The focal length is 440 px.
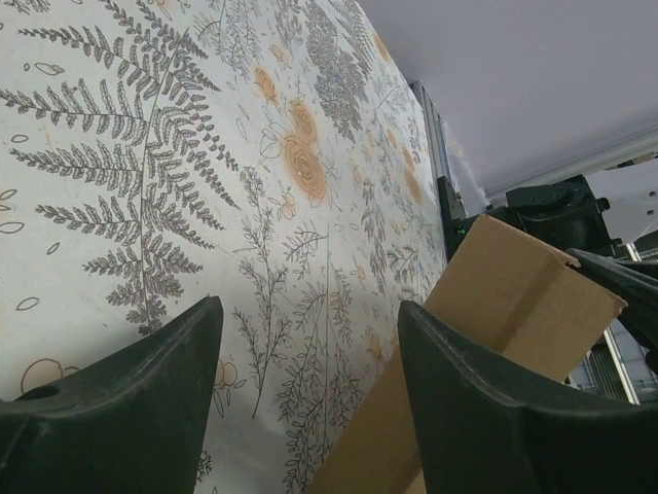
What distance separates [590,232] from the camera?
1.418 feet

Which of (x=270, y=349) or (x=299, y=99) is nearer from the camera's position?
(x=270, y=349)

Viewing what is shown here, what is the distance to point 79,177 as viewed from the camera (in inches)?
5.58

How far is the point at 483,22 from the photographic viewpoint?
0.636m

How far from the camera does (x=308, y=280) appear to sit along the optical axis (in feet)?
0.777

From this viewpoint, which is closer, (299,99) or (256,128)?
(256,128)

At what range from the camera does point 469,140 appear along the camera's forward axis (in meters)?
0.794

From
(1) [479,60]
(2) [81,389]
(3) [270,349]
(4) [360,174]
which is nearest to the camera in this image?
(2) [81,389]

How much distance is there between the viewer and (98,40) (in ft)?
0.552

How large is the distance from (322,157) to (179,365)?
22.6 centimetres

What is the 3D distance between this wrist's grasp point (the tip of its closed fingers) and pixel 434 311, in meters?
0.040

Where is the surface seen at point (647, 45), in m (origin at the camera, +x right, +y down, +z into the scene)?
(0.467, -0.295, 0.656)

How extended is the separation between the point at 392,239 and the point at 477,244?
0.226 meters

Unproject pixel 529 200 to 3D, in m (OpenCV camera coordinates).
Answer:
(0.209, -0.049, 0.464)

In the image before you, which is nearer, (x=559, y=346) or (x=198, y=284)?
(x=559, y=346)

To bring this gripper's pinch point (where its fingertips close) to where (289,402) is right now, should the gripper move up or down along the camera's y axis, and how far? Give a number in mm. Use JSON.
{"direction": "down", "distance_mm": 47}

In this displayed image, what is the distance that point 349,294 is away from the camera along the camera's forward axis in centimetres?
27.1

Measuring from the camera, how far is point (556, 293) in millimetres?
126

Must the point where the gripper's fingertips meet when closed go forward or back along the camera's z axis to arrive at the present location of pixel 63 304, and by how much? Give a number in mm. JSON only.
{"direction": "back", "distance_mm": 26}

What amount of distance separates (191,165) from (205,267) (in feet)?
0.152

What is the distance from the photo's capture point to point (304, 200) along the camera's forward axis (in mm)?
265

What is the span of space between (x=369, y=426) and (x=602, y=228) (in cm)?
37.4

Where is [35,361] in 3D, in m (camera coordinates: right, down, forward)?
(-0.077, 0.030, 0.112)

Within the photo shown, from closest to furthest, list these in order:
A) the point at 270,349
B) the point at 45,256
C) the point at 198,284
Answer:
1. the point at 45,256
2. the point at 198,284
3. the point at 270,349

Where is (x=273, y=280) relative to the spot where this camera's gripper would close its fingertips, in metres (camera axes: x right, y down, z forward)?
(-0.021, -0.004, 0.062)

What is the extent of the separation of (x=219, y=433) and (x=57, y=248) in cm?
8.2

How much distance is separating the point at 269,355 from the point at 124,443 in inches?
4.72
